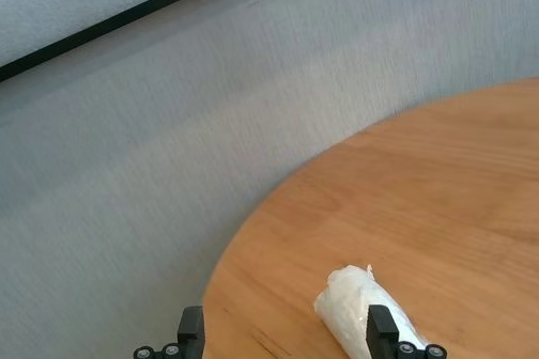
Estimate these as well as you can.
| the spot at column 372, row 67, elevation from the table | 0.073 metres |
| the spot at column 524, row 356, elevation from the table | 0.000 metres |
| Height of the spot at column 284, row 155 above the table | 0.022 metres |
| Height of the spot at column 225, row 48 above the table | 0.175 metres |
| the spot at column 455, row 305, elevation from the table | 0.000 metres |
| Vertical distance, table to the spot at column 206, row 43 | 0.188 metres |
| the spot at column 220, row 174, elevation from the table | 0.042 metres |
